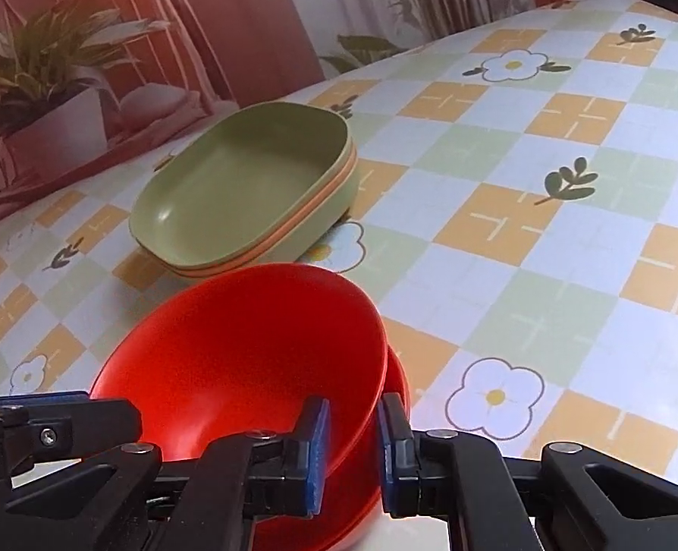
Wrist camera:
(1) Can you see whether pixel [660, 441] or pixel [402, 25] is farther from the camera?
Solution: pixel [402, 25]
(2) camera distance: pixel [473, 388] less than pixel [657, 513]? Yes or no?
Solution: No.
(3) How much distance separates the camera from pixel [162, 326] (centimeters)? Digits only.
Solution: 20
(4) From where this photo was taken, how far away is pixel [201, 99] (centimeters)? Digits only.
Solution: 67
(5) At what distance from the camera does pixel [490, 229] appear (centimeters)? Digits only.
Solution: 31
